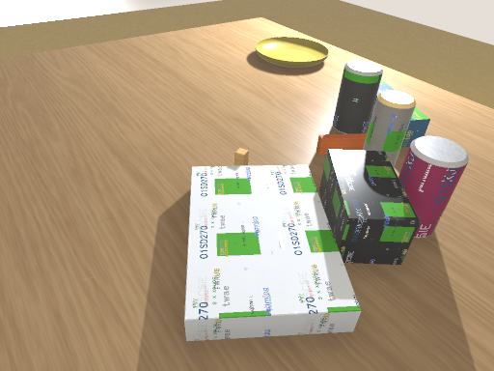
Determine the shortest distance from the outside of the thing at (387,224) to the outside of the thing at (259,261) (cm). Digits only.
0.7
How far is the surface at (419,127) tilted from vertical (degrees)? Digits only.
0
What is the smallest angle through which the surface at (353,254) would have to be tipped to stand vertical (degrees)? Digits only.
0
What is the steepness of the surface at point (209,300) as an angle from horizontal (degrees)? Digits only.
0
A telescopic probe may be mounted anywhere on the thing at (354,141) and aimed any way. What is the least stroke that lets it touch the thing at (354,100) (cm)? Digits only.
4.3
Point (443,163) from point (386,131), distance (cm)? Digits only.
12.4
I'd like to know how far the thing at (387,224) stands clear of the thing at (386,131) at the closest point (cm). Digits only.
2.3
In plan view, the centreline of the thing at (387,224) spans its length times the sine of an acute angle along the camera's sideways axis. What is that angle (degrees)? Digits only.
1
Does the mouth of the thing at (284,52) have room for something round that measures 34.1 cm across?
No
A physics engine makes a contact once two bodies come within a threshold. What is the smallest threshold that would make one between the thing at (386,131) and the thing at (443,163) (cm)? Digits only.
5.5
